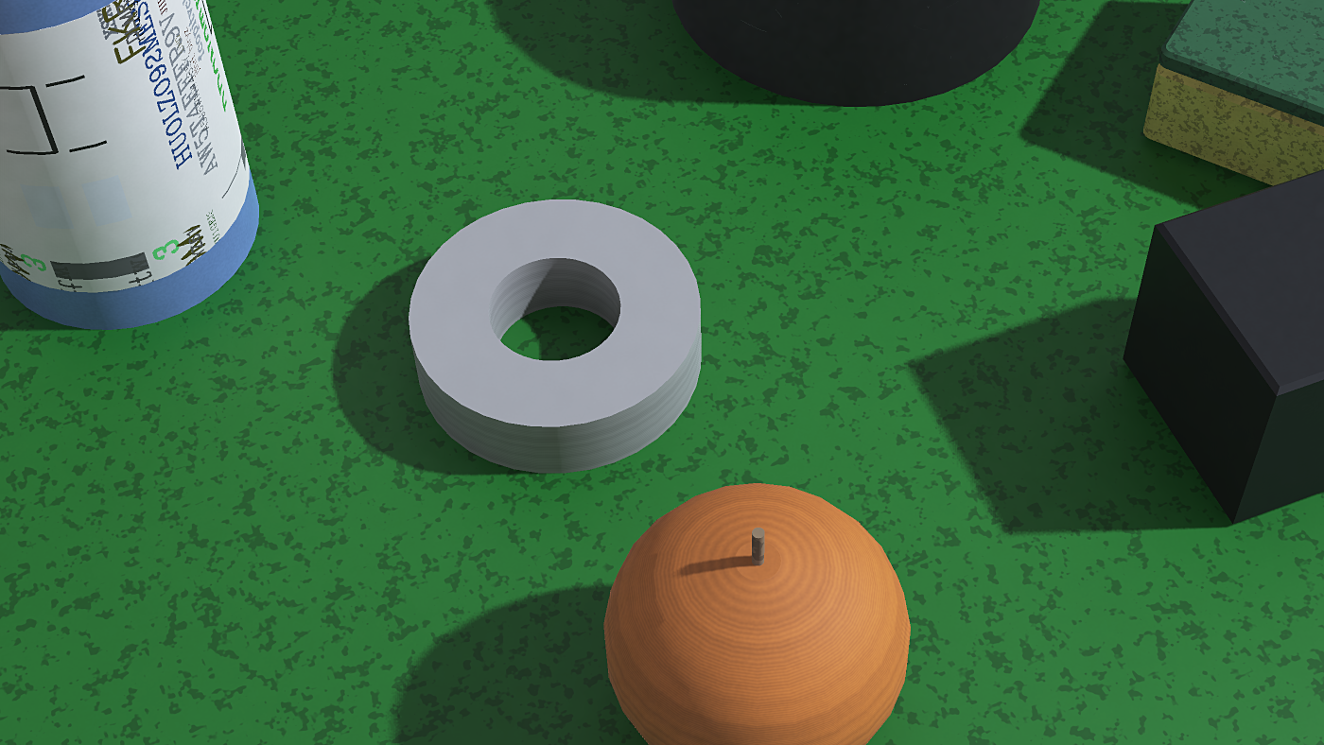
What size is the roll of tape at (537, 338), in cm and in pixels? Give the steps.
Real span ≈ 6.9 cm
Opposite edges: (414, 355), (699, 317)
Apparent span = √((699 - 414)² + (355 - 317)²) = 288 px
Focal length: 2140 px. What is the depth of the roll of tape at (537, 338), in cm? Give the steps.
Distance = focal length × real span / apparent span = 2140 × 6.9 / 288 = 51.3 cm
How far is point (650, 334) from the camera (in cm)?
51.0
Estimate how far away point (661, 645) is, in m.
0.42
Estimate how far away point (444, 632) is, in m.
0.48
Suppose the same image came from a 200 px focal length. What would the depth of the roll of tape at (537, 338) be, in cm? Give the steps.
Distance = focal length × real span / apparent span = 200 × 6.9 / 288 = 4.8 cm
